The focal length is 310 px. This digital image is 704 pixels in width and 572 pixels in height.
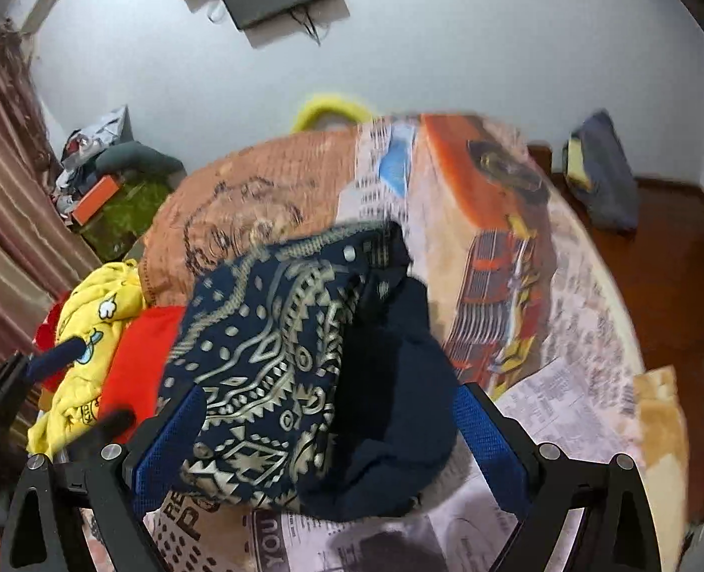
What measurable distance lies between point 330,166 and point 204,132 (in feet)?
3.771

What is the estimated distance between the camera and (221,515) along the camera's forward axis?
0.194m

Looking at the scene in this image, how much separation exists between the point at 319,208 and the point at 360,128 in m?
0.237

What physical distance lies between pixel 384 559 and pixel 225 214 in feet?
1.768

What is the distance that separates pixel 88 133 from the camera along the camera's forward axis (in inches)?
40.82

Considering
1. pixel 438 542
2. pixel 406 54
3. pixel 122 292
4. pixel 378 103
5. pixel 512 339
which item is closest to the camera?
pixel 438 542

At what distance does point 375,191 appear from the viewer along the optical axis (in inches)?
16.20

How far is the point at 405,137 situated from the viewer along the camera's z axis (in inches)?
18.73

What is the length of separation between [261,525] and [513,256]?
388 mm

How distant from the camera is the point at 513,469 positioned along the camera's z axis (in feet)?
0.210

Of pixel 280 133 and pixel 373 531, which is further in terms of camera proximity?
pixel 280 133

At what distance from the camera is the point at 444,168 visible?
1.410ft

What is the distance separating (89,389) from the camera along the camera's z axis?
36.5cm

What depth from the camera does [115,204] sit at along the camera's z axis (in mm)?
1144

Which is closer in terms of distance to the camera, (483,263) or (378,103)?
(483,263)

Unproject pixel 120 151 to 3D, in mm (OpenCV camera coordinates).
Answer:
(-1112, -688, 1092)

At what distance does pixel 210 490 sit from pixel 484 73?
1373 millimetres

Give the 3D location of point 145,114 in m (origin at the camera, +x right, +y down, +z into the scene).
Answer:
(-1.056, -0.933, 1.165)

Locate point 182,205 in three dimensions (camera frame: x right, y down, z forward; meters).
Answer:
(-0.326, -0.162, 0.523)

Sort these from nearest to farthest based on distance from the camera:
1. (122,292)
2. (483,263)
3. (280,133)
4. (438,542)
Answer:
(438,542) < (483,263) < (122,292) < (280,133)

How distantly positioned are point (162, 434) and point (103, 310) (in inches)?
21.40

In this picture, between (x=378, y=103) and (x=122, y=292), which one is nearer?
(x=122, y=292)

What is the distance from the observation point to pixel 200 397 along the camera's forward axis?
0.309ft
